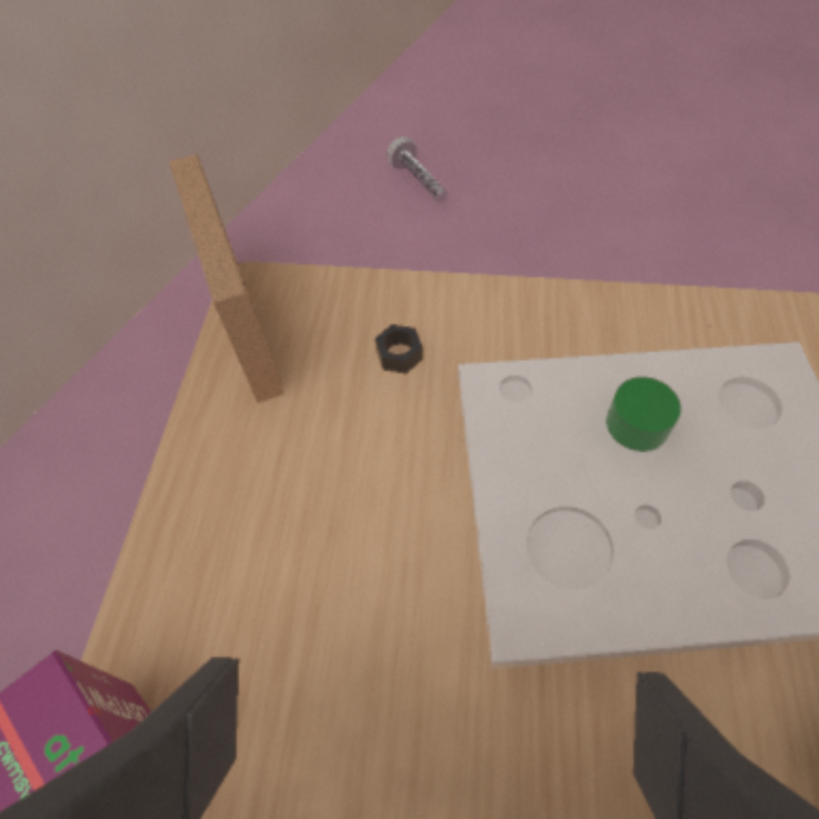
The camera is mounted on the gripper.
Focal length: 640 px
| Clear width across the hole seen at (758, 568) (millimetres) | 18 |
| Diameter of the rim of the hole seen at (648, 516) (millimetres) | 8 |
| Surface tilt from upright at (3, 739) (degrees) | 90 |
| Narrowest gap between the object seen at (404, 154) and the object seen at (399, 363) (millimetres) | 77 |
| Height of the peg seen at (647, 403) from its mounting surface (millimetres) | 13 |
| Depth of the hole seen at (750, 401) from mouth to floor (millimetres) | 4 |
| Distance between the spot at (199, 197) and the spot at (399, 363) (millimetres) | 87 |
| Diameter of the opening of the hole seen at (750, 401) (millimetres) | 22 |
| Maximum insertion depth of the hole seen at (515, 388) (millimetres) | 3 |
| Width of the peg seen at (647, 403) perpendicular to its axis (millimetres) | 22 |
